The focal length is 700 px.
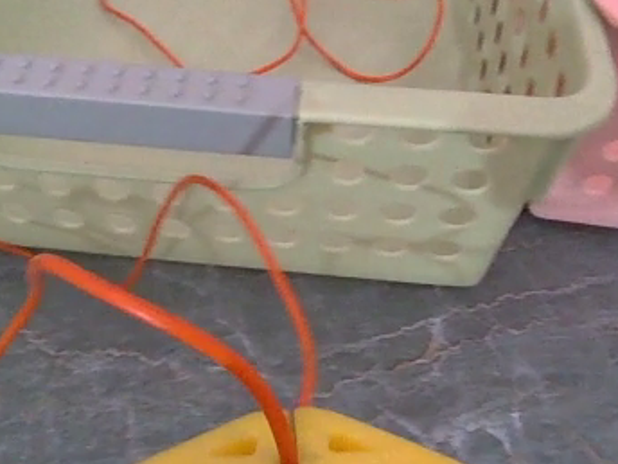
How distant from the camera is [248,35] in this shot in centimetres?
26.7

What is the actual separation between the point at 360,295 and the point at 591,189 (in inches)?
2.88

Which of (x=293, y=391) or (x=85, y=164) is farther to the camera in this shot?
(x=293, y=391)

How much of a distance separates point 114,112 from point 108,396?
0.086m

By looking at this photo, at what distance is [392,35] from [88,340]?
0.528 feet

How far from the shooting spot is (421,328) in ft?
0.667

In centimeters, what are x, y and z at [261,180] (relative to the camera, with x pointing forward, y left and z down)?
(16.4, 1.1, -1.2)

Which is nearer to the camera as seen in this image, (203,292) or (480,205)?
(480,205)

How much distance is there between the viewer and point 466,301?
0.685 feet

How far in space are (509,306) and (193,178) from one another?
0.105m

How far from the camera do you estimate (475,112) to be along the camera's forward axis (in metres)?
0.135

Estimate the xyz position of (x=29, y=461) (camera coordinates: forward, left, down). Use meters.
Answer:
(0.177, 0.069, 0.057)

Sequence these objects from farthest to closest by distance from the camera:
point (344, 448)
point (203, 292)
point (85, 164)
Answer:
point (203, 292), point (85, 164), point (344, 448)

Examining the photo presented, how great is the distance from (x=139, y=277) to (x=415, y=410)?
0.087m

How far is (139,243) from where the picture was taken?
198 millimetres

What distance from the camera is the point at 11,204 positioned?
18.5 centimetres

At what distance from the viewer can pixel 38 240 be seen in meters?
0.202

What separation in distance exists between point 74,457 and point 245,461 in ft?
0.385

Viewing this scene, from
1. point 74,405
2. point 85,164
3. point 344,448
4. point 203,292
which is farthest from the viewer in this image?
point 203,292

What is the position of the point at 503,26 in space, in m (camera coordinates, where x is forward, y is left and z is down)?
(0.215, -0.061, -0.064)

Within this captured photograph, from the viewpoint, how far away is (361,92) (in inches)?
5.38

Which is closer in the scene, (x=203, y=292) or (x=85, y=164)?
(x=85, y=164)

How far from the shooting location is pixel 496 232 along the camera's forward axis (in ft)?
0.594
